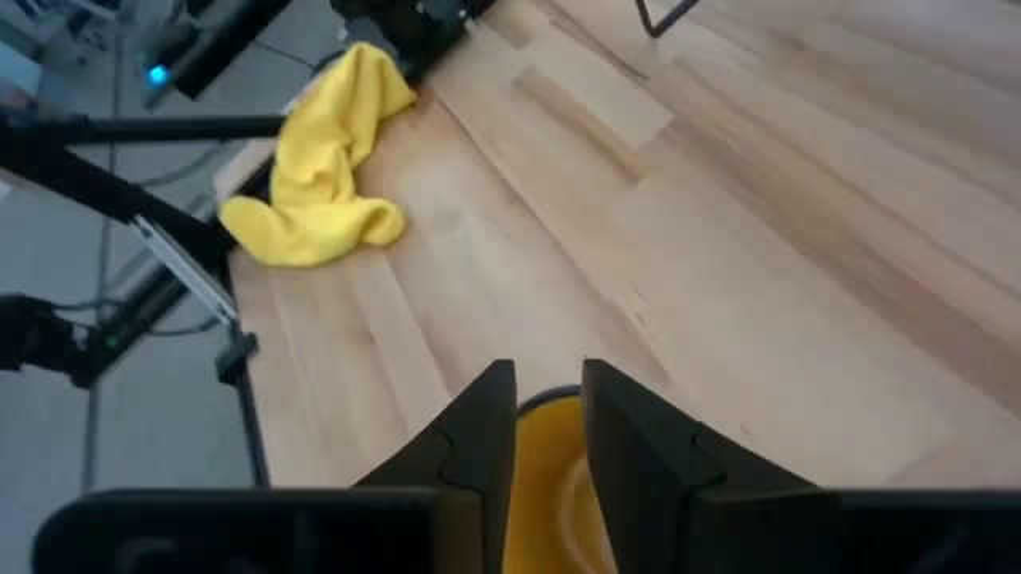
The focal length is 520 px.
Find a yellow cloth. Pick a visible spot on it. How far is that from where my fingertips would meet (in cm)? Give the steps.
Where the fingertips would meet: at (557, 379), depth: about 10.9 cm
Yellow cloth: at (299, 231), depth: about 56.6 cm
Ahead = object depth - fingertip depth = 56.6 - 10.9 = 45.7 cm
Right of the fingertips: about -23.7 cm
Down from the fingertips: about -8.3 cm
Distance = sqrt(ahead^2 + right^2 + down^2) = sqrt(45.7^2 + (-23.7)^2 + (-8.3)^2) = 52.1 cm
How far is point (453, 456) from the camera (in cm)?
6.6
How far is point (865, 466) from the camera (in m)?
0.266
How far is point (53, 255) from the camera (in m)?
3.122
